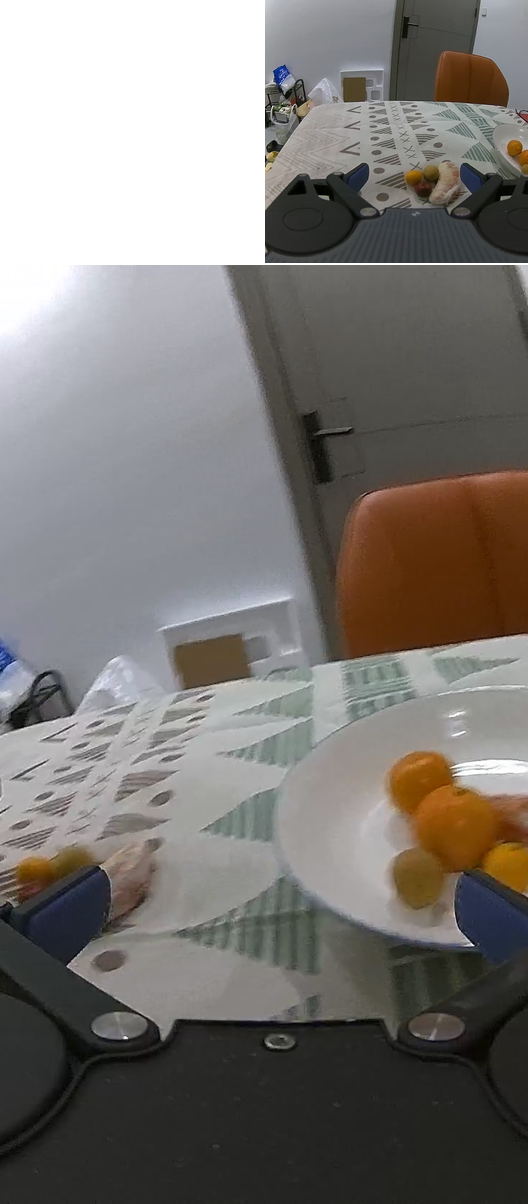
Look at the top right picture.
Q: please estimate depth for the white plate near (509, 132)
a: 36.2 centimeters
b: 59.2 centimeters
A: a
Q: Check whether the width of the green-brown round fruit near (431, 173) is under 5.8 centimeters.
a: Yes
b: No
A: a
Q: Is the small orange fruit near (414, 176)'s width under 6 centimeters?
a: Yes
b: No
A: a
